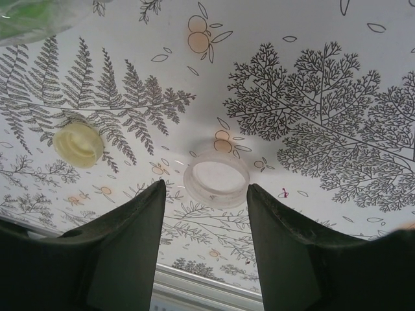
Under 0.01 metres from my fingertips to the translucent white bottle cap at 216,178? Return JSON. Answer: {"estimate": false}
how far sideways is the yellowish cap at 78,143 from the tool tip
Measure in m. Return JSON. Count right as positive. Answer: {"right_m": -0.088}
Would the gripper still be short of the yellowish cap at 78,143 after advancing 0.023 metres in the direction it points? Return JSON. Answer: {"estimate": true}
